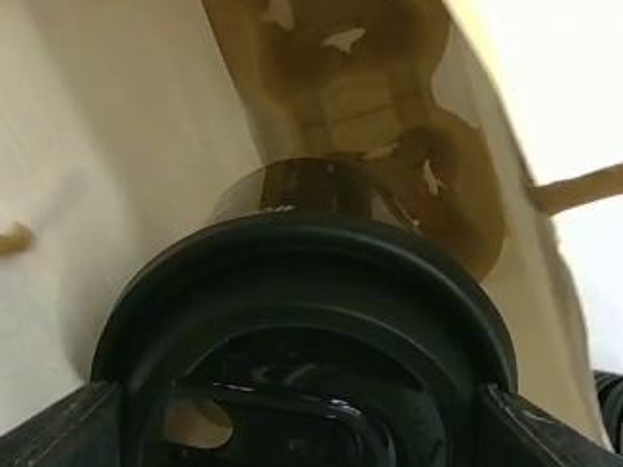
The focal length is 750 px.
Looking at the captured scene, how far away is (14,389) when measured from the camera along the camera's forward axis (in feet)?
1.137

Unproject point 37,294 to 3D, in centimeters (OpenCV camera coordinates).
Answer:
(-13.0, 2.9, 35.3)

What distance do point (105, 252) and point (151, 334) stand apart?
0.230m

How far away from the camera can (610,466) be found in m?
0.095

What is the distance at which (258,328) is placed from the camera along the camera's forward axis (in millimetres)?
130

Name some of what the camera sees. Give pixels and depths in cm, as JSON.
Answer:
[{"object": "paper bag", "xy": [20, 81], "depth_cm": 33.3}, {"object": "takeout coffee", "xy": [307, 366], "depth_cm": 13.4}]

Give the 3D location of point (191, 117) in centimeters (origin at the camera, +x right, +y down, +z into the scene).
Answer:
(-5.6, -5.4, 35.3)

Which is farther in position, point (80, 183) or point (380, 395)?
point (80, 183)

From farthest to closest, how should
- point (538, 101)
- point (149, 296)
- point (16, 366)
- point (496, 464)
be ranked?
point (538, 101), point (16, 366), point (149, 296), point (496, 464)

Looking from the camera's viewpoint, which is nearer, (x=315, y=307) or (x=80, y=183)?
(x=315, y=307)

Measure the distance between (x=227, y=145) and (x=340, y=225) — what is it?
230 mm

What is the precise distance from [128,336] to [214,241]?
2.5 centimetres

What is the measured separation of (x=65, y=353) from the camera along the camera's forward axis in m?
0.360

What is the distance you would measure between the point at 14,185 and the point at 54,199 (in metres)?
0.019

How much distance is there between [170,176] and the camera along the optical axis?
354mm

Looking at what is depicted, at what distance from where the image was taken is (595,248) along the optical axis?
1.893 feet

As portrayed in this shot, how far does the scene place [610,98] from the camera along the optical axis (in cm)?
58.6

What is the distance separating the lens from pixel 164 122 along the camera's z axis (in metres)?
0.351
